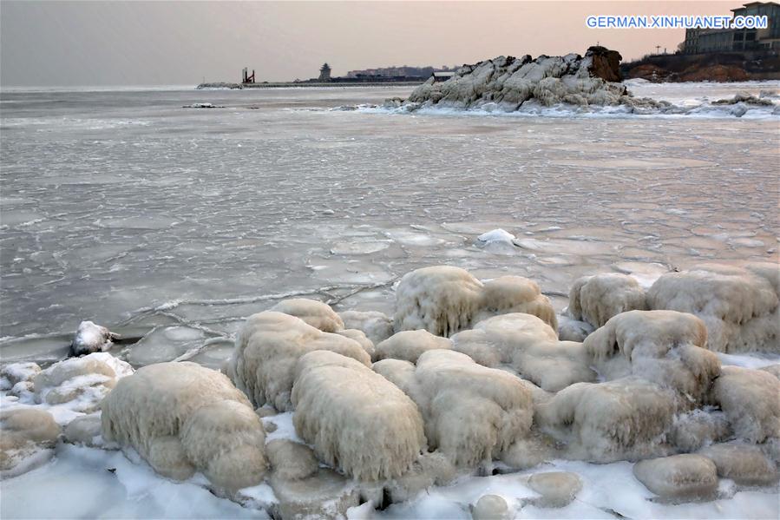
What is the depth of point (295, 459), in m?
2.234
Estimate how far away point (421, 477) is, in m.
2.172
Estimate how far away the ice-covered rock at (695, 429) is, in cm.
230.3
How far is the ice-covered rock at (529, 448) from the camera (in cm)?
231.4
